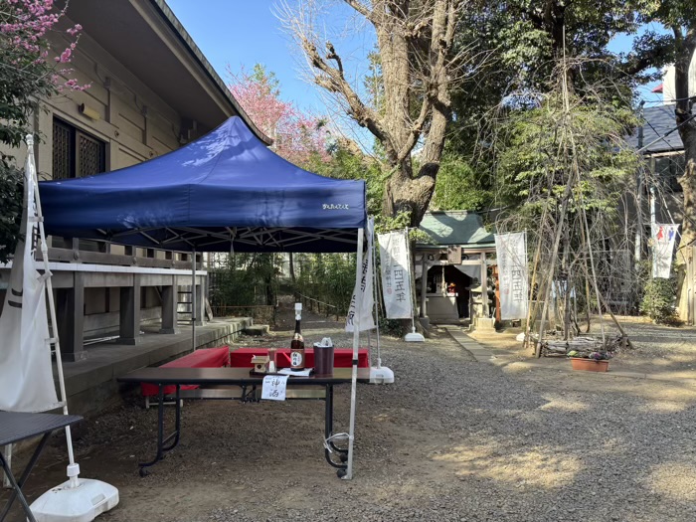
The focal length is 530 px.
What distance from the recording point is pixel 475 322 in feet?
50.1

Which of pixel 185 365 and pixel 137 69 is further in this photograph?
pixel 137 69

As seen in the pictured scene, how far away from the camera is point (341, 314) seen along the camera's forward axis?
1689 centimetres

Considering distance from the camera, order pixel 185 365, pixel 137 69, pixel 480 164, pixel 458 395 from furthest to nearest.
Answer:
pixel 480 164 → pixel 137 69 → pixel 458 395 → pixel 185 365

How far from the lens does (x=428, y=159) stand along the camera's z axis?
12734mm

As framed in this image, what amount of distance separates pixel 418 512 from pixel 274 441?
1.79 metres

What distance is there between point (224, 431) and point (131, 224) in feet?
7.45

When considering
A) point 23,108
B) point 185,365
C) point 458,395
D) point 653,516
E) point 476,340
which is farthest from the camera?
point 476,340

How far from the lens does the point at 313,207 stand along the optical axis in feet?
12.5

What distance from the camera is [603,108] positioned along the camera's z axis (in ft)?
38.8

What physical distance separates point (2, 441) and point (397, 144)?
11.0 meters

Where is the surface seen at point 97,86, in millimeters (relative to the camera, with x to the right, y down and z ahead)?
(-3573, -2501, 7590)

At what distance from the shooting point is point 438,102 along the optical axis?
12.2 m

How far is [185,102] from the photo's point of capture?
10.1 meters

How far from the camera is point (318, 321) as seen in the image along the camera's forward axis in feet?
53.1

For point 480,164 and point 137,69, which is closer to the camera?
point 137,69

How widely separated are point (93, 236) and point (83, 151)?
3.19m

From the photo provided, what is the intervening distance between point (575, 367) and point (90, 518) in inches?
296

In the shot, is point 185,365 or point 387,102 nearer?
point 185,365

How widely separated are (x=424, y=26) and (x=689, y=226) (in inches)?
408

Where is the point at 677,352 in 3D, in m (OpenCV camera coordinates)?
(6.36, 1.76, 10.24)

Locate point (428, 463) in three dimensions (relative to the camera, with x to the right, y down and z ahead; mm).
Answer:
(638, 1616, 4230)

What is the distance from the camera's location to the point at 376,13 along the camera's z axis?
1248 cm
